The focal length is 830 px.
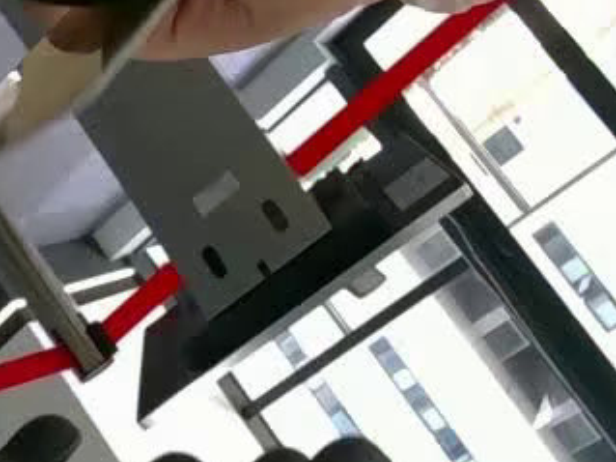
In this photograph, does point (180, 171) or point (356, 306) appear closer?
point (180, 171)

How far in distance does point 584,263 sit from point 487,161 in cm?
56.1

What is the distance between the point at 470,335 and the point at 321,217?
2.902 meters

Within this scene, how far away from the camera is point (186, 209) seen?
110.6 cm

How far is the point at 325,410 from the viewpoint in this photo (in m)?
4.032

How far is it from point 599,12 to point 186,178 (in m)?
2.718

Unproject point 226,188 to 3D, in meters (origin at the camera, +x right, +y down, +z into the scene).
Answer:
(-0.109, -0.055, 1.098)

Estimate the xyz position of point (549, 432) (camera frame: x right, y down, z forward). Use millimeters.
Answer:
(1022, 875, 3744)

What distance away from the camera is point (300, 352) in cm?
404.4

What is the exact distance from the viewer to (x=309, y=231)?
3.487 feet

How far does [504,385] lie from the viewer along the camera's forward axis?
3.796m

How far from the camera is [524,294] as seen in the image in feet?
11.436

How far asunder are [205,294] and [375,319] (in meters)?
2.904

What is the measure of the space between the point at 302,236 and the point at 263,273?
0.219ft

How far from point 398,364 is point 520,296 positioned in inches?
28.05

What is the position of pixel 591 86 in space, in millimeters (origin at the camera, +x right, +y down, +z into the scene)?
(996, -509, 3279)

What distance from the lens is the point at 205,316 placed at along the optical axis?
1.075 meters

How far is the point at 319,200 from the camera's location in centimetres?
114.5

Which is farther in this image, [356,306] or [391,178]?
[356,306]

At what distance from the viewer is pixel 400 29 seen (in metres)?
3.531
